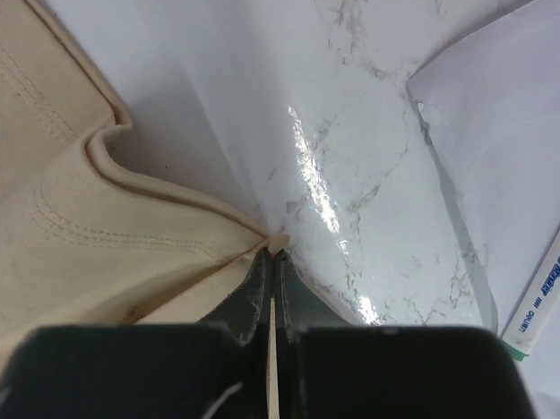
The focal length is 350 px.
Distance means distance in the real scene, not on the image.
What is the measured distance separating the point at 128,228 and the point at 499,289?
170 millimetres

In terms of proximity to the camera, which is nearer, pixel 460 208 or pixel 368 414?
pixel 368 414

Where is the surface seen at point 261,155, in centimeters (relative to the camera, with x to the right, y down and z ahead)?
(-0.7, -2.1, 13.9)

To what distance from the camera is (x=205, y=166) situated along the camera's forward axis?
13.8 centimetres

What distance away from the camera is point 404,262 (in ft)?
0.537

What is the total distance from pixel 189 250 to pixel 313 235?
0.053 metres

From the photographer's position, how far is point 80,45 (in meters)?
0.119

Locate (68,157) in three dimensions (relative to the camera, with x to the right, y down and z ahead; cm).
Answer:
(-6.8, -1.7, 11.2)

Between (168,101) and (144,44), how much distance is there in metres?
0.020

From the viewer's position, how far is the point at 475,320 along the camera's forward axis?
0.182 m

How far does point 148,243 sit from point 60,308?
52 mm

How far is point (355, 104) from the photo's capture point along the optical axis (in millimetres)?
135

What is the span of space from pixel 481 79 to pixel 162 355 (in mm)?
141

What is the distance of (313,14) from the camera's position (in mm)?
123

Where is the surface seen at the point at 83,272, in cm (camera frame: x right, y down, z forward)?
(-7.7, 2.5, 13.6)

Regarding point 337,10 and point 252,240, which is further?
point 252,240

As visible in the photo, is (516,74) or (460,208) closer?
(516,74)

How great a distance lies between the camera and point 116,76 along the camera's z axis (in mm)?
124

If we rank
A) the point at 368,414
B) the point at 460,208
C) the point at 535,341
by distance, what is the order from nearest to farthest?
the point at 368,414 < the point at 460,208 < the point at 535,341

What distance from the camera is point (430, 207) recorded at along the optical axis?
15.4 cm

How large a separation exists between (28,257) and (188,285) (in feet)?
0.199

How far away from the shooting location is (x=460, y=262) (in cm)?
16.7

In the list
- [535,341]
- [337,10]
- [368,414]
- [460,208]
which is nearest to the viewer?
[368,414]
